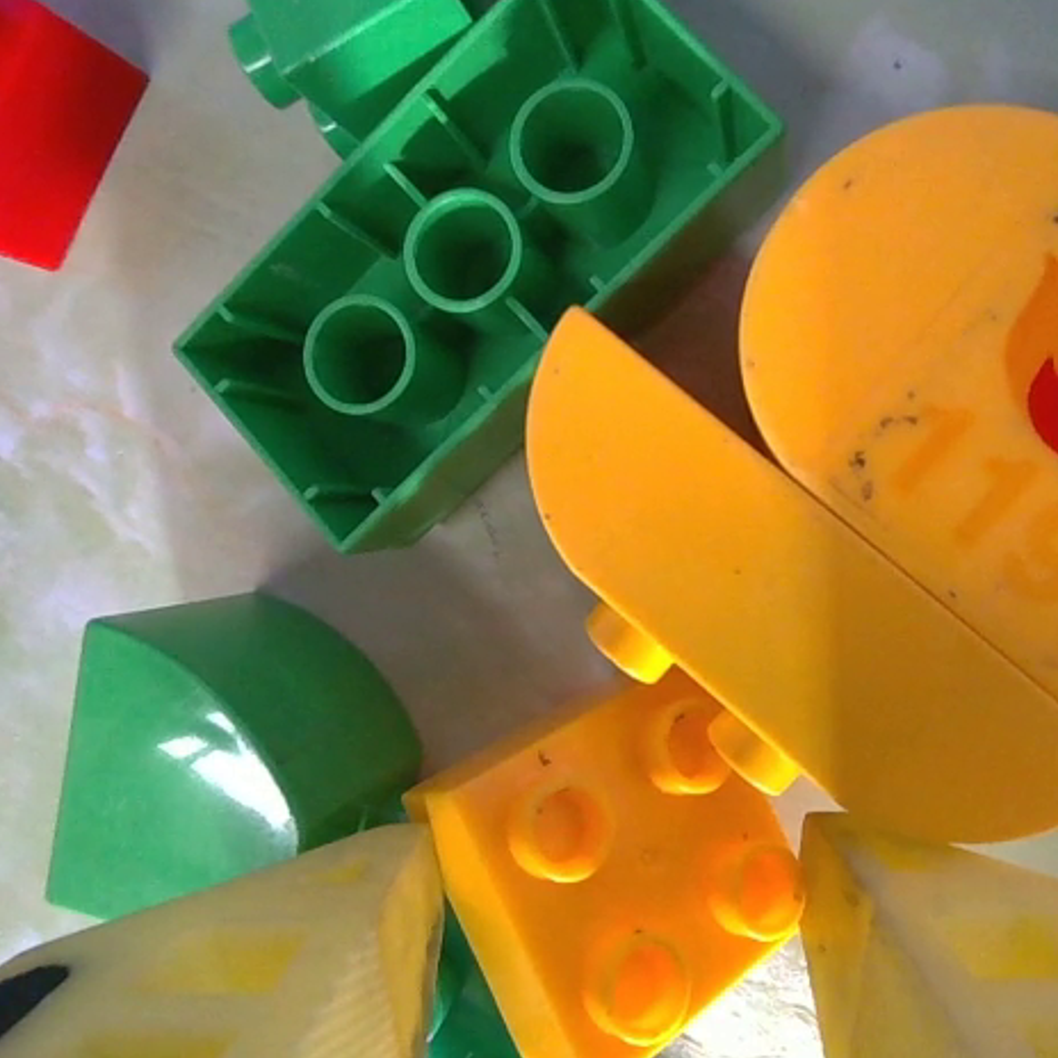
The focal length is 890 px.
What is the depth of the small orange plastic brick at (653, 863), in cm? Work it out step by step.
True size ≈ 3.3 cm
Edge pixels: (472, 947), (770, 810)
Size in pixels = sqrt((770 - 472)^2 + (947 - 810)^2) = 328 px
Distance from the camera = focal length * true size / size in pixels = 890 * 3.3 / 328 = 9.0 cm
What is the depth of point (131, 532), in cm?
12.7
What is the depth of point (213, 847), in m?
0.09
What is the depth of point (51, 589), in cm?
13.0
